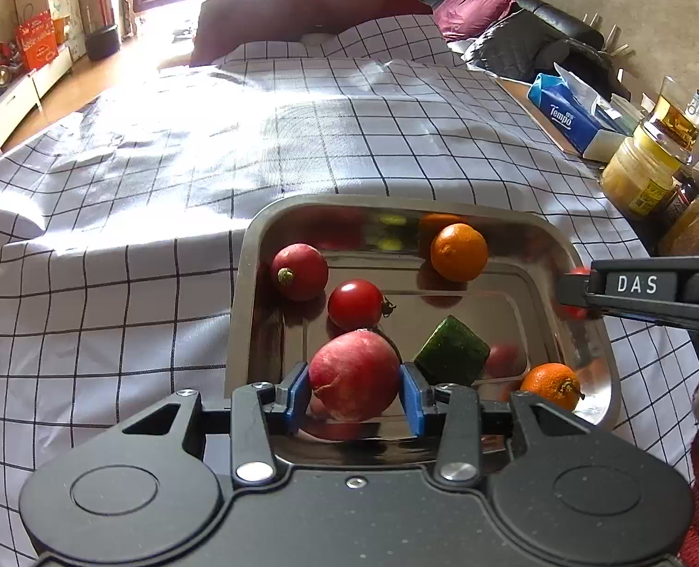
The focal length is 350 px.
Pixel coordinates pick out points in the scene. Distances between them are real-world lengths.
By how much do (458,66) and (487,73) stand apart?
7.8 cm

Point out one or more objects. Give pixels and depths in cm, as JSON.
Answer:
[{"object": "metal tray", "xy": [244, 284], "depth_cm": 18.9}, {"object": "big pinkish-red round fruit", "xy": [354, 374], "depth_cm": 12.7}, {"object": "black grid", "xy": [124, 289], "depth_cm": 21.0}]

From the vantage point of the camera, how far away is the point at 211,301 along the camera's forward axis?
0.709 ft

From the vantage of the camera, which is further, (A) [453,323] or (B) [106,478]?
(A) [453,323]

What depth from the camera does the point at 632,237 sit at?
304mm

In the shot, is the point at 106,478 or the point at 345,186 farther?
the point at 345,186

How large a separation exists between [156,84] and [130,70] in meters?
2.630

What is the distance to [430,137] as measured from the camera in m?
0.318

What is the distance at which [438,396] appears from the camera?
102 millimetres

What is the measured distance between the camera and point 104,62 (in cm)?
211.2

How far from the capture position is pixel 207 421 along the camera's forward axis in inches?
3.55

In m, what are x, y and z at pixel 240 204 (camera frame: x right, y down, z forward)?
(-0.083, -0.060, 0.249)

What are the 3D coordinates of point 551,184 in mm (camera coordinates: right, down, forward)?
(225, -112, 327)

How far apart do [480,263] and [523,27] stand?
2.441ft

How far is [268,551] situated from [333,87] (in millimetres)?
448

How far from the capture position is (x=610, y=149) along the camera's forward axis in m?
0.359

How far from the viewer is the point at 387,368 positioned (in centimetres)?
13.2

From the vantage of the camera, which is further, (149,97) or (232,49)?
(232,49)
